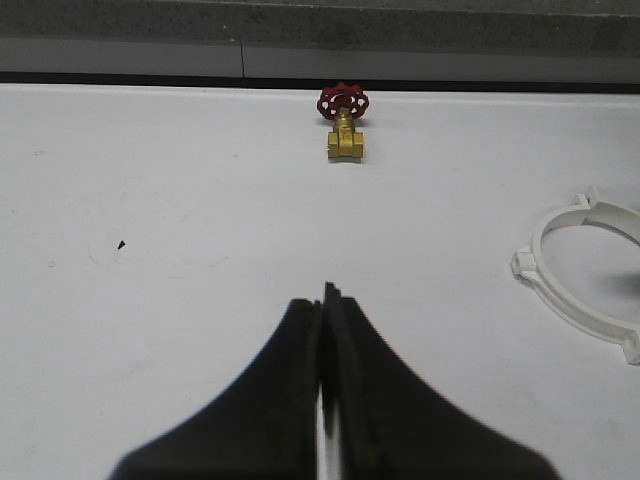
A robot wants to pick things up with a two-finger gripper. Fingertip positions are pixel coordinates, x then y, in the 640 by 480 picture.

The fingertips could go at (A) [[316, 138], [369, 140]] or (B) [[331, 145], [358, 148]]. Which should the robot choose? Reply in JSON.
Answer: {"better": "A", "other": "too_narrow"}

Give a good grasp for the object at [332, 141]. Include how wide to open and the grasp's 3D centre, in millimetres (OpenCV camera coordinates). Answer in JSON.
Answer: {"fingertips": [[322, 126], [365, 130]], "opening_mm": 42, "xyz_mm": [23, -89, 487]}

